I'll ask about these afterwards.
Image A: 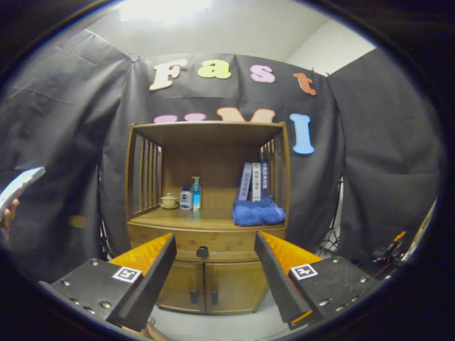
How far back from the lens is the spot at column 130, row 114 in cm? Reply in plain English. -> Close to 78.6 centimeters.
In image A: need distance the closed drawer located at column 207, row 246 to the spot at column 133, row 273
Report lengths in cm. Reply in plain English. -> Around 43.7 centimeters, point to point.
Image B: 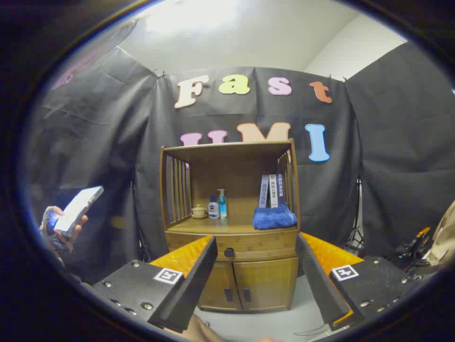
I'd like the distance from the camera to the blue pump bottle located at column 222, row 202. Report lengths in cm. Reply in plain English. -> The depth is 85.7 centimeters.
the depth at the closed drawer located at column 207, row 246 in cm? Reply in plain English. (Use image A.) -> Estimated at 43.7 centimeters.
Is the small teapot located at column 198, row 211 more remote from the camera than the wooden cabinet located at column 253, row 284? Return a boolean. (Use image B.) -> true
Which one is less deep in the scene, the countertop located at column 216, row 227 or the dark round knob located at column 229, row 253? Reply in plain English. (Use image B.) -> That would be the dark round knob.
